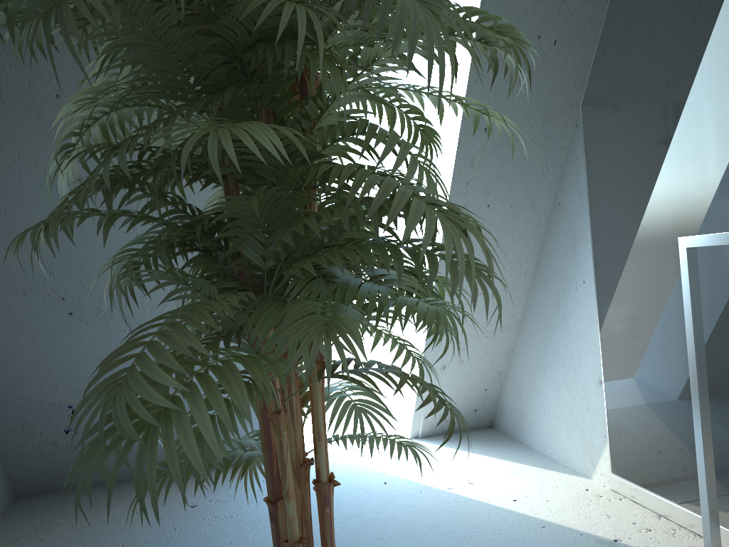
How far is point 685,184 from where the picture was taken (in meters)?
1.76

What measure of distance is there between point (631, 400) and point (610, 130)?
892 millimetres

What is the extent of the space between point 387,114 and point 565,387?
1566mm

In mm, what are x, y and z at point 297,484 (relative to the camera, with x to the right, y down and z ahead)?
(-118, 375, 1121)

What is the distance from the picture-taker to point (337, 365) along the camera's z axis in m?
1.12

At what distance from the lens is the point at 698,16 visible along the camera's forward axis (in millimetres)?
1670

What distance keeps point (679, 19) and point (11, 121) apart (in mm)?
1909

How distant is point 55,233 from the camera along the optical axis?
95cm

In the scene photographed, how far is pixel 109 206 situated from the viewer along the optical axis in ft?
3.46

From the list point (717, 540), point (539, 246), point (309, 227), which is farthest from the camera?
point (539, 246)

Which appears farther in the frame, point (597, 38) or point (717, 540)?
point (597, 38)

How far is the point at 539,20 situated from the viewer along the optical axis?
2017 millimetres

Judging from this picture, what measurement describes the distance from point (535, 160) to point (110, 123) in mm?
1586

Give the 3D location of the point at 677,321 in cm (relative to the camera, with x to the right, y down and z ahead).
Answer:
(91, 14, 184)

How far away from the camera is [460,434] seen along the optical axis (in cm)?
118

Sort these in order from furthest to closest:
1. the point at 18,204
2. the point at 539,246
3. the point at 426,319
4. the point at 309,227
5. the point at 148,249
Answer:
the point at 539,246, the point at 18,204, the point at 426,319, the point at 148,249, the point at 309,227

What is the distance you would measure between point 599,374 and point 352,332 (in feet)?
5.63

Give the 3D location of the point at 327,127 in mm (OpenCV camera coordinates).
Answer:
(-58, -231, 998)

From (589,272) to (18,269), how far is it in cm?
197

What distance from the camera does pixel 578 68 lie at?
7.05ft

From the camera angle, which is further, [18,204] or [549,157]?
[549,157]

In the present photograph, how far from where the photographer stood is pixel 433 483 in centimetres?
246
